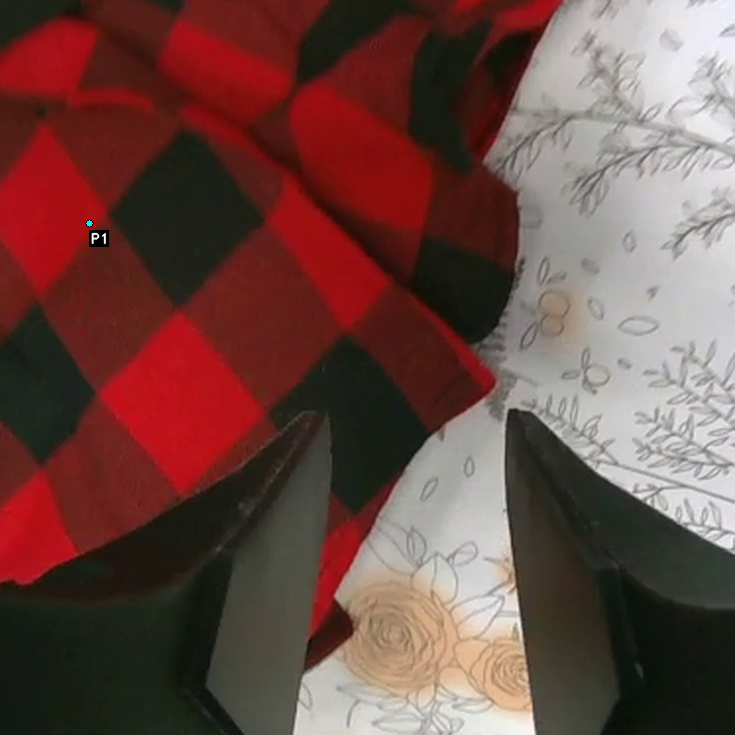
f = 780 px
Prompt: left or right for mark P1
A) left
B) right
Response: A

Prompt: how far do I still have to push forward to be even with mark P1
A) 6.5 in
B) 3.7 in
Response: B

